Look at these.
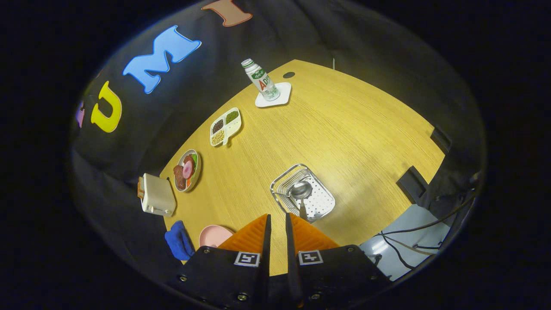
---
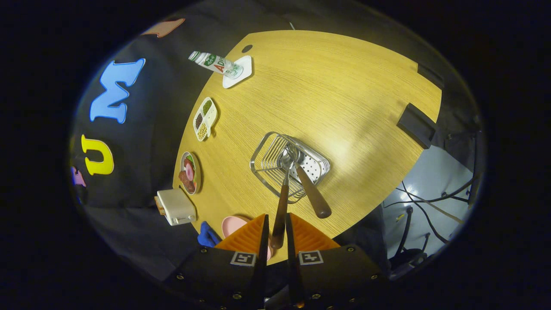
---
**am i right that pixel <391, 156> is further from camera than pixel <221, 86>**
nope

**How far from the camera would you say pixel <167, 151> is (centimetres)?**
~63.5cm

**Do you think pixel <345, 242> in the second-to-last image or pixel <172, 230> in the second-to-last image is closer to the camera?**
pixel <345, 242> in the second-to-last image

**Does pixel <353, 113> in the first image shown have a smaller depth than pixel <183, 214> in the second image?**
yep

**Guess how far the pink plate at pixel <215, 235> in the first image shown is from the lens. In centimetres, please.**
~33.2cm

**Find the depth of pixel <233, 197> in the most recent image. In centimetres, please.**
~39.4cm

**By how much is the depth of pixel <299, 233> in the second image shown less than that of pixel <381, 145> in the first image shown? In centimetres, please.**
17.1cm

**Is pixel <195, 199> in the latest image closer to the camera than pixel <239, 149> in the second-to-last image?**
nope

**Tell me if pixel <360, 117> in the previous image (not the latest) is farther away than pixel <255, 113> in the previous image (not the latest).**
nope

